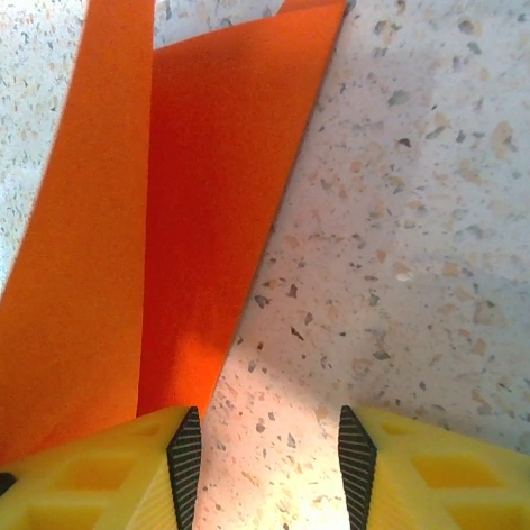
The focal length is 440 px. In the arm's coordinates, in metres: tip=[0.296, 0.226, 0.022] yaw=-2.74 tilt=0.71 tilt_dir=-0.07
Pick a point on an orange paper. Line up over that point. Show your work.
Orange paper: at (263, 58)
Going straight down, the gripper lands at: (307, 401)
Gap right in the image ≈ -0.009 m
Gap up in the image ≈ 0.078 m
Image right, in the arm's axes = (cos(yaw), sin(yaw)) = (cos(-2.74), sin(-2.74)) = (-0.920, -0.391)
Image up, in the arm's axes = (-sin(yaw), cos(yaw)) = (0.391, -0.920)
Move = gap right · image right + gap up · image up = -0.009 · (-0.920, -0.391) + 0.078 · (0.391, -0.920) = (0.039, -0.068) m
Target = tip + move = (0.296, 0.226) + (0.039, -0.068) = (0.335, 0.158) m
Length of the move = √(0.039² + (-0.068)²) = 0.078 m
Already lined up (within 0.02 m)? 0.078 ≥ 0.02, so no
